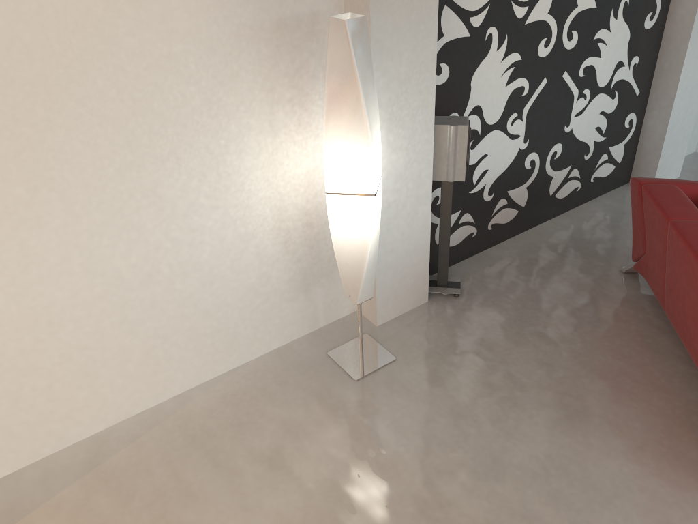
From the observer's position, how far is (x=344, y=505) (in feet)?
8.41

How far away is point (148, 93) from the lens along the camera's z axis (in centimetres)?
242

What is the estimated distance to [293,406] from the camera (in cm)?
306

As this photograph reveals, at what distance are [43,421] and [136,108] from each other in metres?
1.49

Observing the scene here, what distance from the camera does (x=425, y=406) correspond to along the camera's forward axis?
3.02 m

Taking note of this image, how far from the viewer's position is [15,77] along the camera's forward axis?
213cm

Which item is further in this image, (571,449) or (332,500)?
(571,449)

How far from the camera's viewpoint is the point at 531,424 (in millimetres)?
2894

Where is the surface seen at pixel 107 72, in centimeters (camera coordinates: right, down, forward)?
(-92, -72, 230)

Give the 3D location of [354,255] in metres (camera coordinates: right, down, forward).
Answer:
(0.03, -0.03, 2.89)

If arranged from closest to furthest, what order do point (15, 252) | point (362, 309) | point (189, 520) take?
point (15, 252)
point (189, 520)
point (362, 309)

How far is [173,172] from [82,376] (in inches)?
41.0

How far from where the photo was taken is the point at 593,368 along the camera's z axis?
3.19 meters

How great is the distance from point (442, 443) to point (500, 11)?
7.64ft

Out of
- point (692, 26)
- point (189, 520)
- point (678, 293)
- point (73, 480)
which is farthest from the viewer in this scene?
point (692, 26)

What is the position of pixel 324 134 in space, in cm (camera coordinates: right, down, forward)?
(-10, -54, 257)

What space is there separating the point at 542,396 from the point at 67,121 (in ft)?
8.16

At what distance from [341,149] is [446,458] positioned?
4.80 ft

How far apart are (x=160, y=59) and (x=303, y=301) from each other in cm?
152

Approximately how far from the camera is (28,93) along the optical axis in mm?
2172

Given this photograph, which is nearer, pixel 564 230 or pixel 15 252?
pixel 15 252

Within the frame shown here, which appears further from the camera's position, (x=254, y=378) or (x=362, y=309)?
(x=362, y=309)

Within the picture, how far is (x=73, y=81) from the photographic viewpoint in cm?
224
